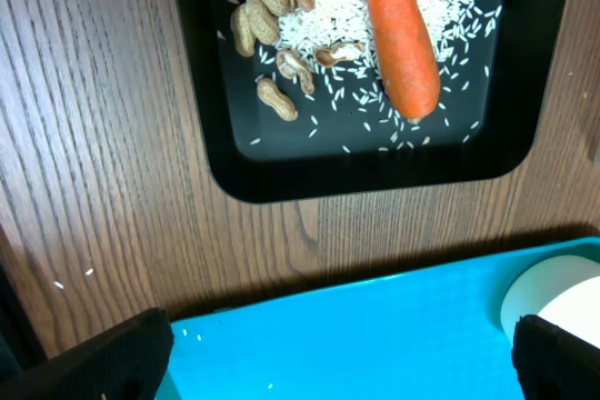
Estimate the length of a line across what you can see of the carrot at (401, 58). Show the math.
Real size ≈ 2.9 cm
Endpoints: (380, 62), (434, 52)
Size in the image = √((434 - 380)² + (62 - 52)²) = 55 px
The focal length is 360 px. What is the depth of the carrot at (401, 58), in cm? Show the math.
Depth = focal length × real size / size in the image = 360 × 2.9 / 55 = 19.0 cm
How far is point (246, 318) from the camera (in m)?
0.280
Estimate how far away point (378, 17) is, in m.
0.184
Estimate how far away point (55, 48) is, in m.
0.182
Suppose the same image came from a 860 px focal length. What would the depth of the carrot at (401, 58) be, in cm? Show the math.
Depth = focal length × real size / size in the image = 860 × 2.9 / 55 = 45.3 cm
